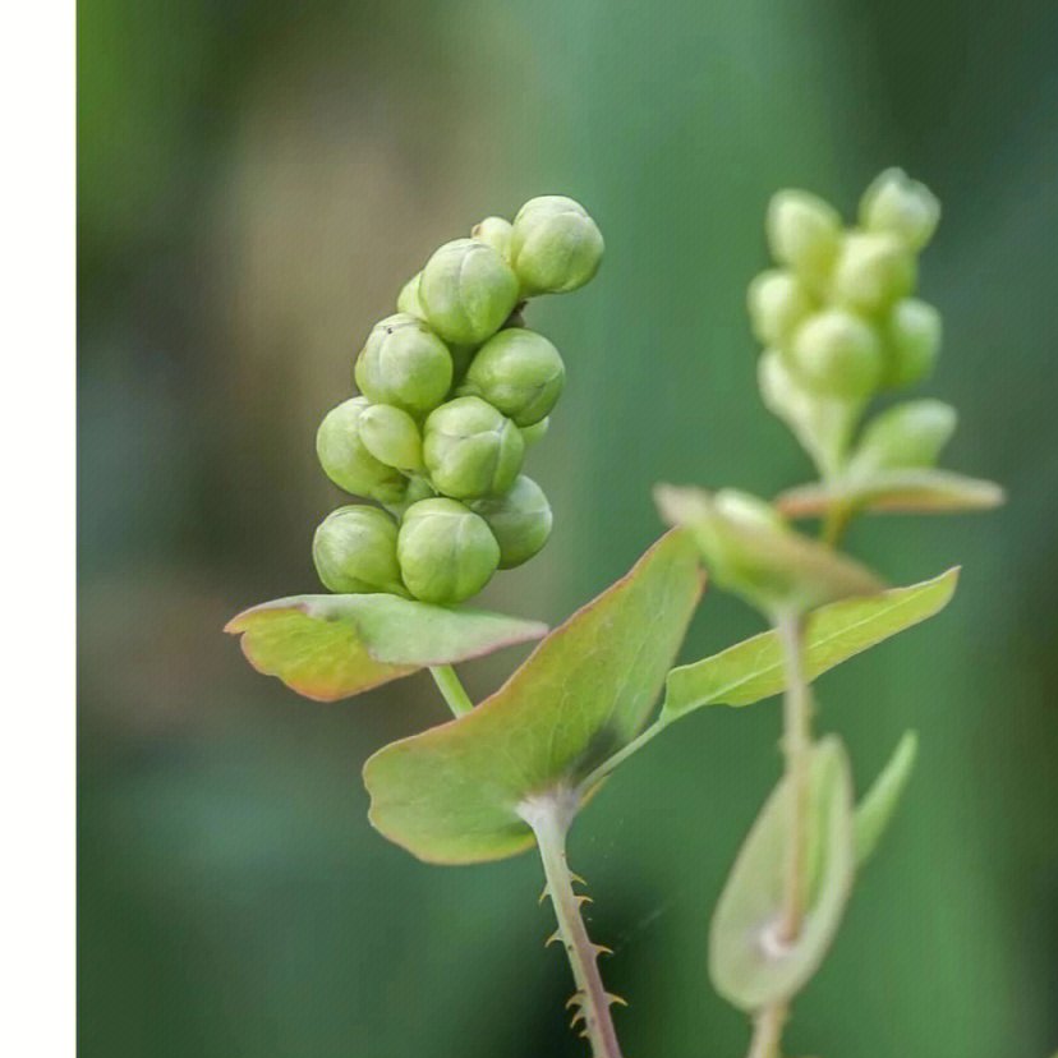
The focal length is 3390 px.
Give the true size of the cluster of green fruit at pixel (452, 414) along its longest axis. [cm]
Answer:
My estimate is 1.7 centimeters.
Compute the depth of the green berry-like fruit at pixel (445, 552) in camera coordinates. [cm]
Answer:
Depth: 13.7 centimeters.
